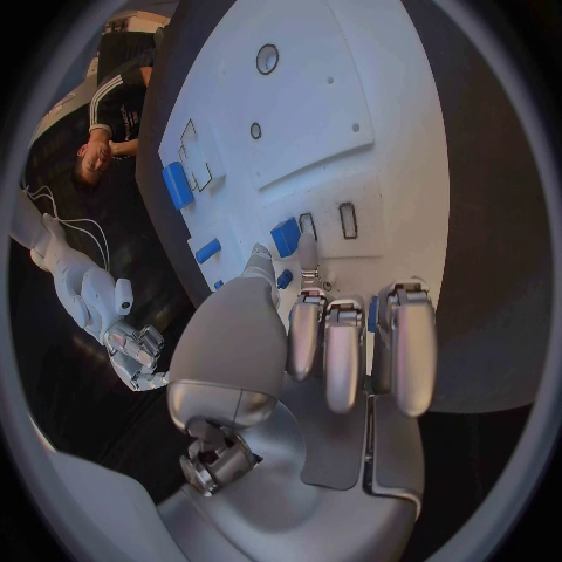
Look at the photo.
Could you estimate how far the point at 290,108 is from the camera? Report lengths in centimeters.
9.3 centimeters
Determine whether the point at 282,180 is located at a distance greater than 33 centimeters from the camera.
no
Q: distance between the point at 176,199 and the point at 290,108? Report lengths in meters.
0.196 meters
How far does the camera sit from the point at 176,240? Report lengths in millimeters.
341 millimeters
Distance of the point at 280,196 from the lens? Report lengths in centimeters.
14.1 centimeters
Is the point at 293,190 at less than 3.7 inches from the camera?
no
